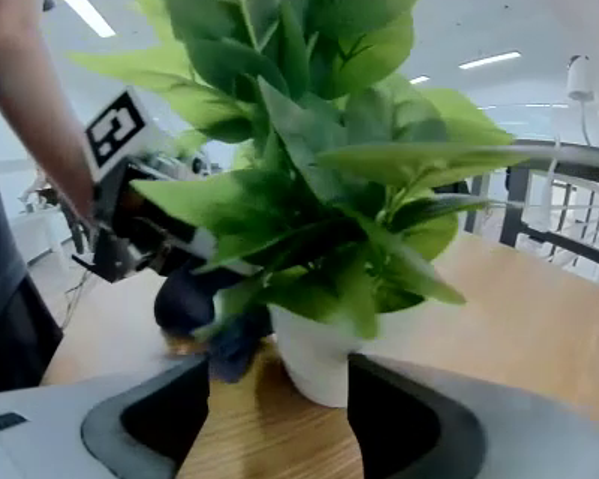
1. For my depth test, please say which of the spot at (162,156) and the spot at (445,84) is the farther object.
Between the spot at (162,156) and the spot at (445,84), the object deeper in the scene is the spot at (445,84).
2. Find the depth of the spot at (180,298).
In camera coordinates, the spot at (180,298) has a depth of 19.9 cm.
3. Using depth, how far is the spot at (174,265) from the spot at (180,298)?
Measured in 3D, the distance from the spot at (174,265) to the spot at (180,298) is 3.9 cm.
